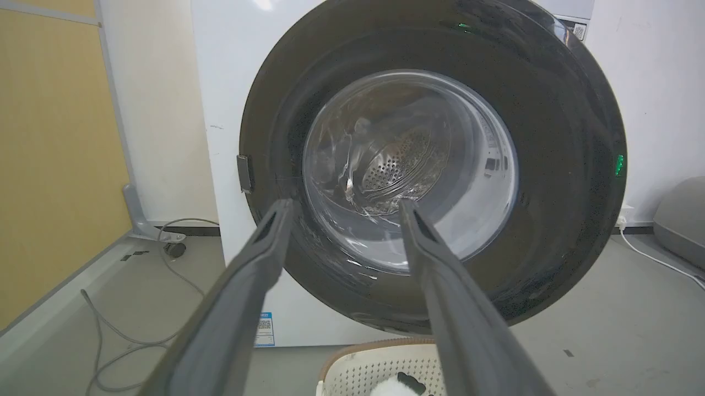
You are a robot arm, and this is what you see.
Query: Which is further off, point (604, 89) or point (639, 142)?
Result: Farther: point (639, 142)
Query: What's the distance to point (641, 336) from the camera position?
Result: 71.9 centimetres from the camera.
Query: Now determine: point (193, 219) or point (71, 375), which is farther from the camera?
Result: Point (193, 219) is the farther one.
